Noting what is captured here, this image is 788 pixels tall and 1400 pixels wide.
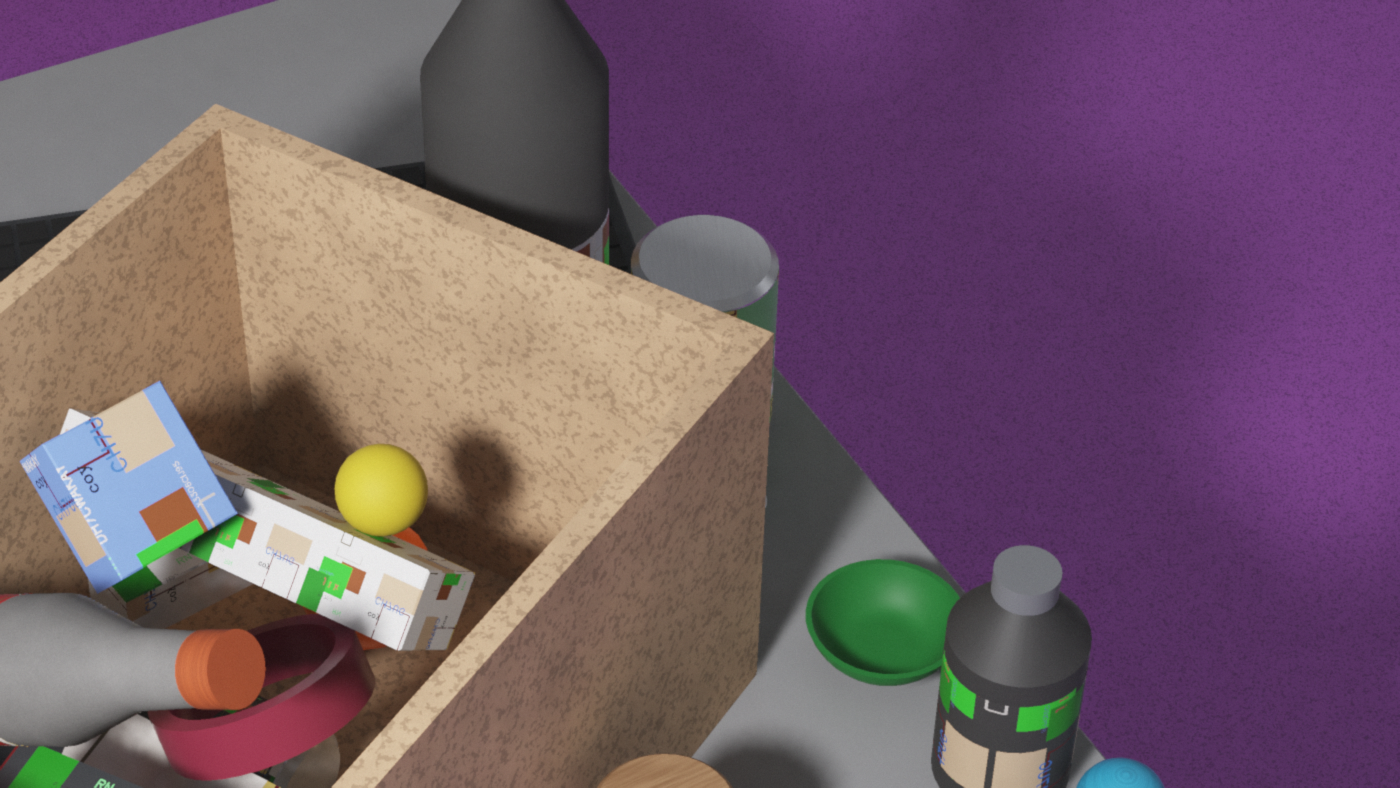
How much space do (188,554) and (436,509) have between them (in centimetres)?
14.7

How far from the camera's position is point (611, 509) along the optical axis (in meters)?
1.170

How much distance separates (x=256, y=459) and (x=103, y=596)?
0.173m

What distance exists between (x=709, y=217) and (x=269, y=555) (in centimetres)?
33.8

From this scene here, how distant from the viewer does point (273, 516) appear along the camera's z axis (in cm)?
124.7

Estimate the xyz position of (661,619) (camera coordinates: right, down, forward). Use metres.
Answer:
(-0.017, 0.097, 1.259)

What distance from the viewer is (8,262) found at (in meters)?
1.582

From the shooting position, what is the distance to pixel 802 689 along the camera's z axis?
1.393 meters

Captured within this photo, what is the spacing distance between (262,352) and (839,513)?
301 millimetres

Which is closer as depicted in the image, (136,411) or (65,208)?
(136,411)

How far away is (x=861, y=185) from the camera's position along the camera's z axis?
267.3 centimetres

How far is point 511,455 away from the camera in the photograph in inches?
54.18

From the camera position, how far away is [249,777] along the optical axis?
4.058 feet

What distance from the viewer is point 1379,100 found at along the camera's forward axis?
2784 mm

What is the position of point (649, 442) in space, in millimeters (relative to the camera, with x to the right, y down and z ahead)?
(-21, 20, 1198)

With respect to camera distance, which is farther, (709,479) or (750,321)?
(750,321)

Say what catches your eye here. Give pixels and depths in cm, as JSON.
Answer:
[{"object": "bottle", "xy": [109, 669], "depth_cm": 110.3}]

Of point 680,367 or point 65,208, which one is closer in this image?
point 680,367
